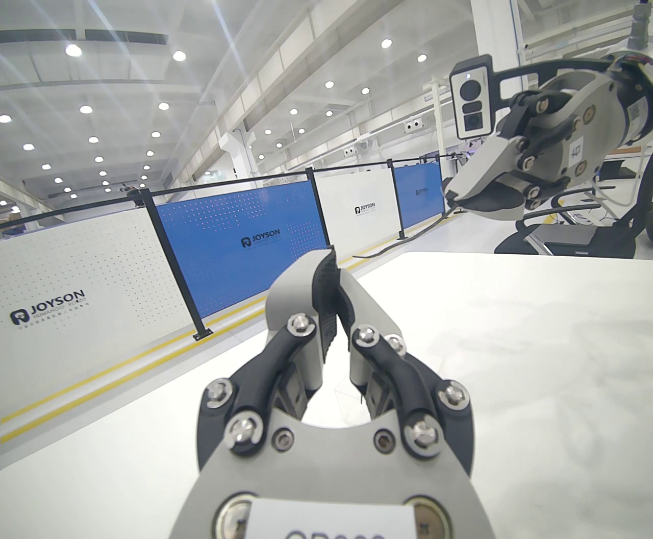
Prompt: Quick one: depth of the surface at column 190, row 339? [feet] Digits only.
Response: 6.3

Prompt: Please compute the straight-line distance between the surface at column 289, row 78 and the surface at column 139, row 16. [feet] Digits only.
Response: 8.6

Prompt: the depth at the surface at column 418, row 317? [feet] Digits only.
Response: 1.4

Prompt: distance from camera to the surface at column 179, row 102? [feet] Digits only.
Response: 14.8

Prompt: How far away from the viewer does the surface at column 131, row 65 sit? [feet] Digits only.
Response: 11.2

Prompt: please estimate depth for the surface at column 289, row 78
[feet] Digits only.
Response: 15.6

